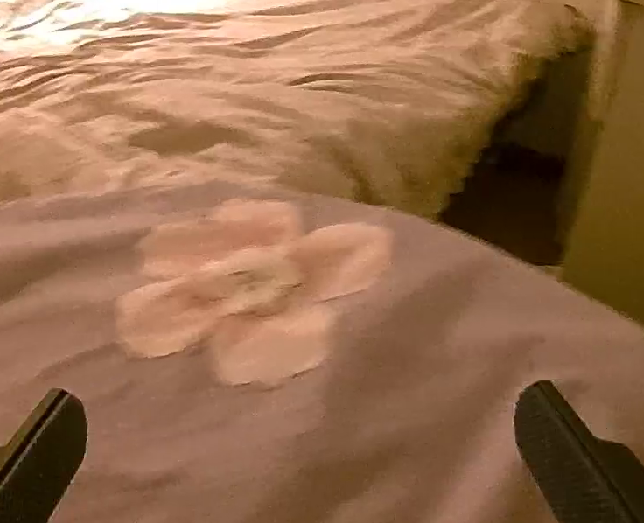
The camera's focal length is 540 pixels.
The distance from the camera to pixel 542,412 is 106 mm.
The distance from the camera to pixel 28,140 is 569 mm.
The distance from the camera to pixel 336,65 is 975 mm.
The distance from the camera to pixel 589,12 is 1432 mm.
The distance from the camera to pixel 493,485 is 209 mm.
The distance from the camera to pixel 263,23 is 1439 mm.
